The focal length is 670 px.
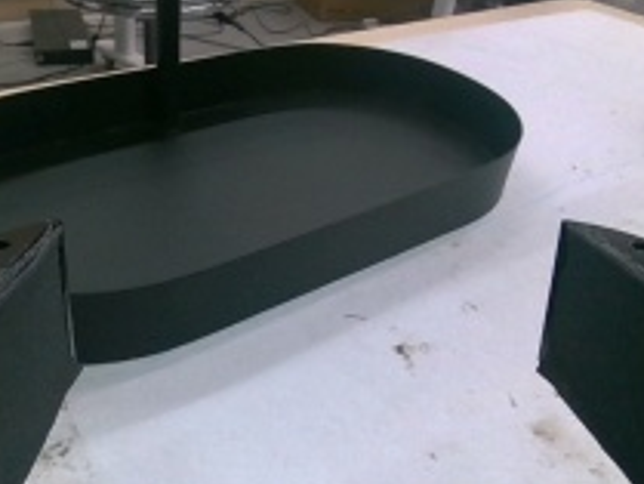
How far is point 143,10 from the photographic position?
1140mm

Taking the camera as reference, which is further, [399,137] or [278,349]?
[399,137]

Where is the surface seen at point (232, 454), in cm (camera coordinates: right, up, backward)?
(-2.6, -6.2, -19.3)

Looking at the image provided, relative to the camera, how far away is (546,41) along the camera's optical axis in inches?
24.54

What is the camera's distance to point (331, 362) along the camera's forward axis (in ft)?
0.762

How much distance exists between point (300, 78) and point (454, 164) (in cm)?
10.4

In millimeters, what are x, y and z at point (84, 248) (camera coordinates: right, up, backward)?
(-95, -2, -260)

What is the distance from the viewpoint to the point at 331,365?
23.1 cm

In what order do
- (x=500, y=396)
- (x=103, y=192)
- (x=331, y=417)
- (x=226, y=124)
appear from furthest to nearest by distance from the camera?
(x=226, y=124)
(x=103, y=192)
(x=500, y=396)
(x=331, y=417)

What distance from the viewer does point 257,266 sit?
23.1cm

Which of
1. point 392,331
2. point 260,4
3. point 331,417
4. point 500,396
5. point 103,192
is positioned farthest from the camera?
point 260,4

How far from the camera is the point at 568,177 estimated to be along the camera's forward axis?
0.389 m

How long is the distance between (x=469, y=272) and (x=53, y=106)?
0.204m

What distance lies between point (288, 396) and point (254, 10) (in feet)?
8.206

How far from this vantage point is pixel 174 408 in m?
0.204

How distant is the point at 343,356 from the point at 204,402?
54 mm

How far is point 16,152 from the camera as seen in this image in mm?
301

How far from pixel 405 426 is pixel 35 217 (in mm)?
173

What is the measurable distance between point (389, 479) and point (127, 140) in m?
0.217

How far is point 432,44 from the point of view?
0.570m

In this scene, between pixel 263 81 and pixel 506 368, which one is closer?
pixel 506 368

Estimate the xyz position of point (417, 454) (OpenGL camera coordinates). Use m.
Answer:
(0.028, -0.064, -0.204)

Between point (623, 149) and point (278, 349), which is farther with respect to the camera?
point (623, 149)
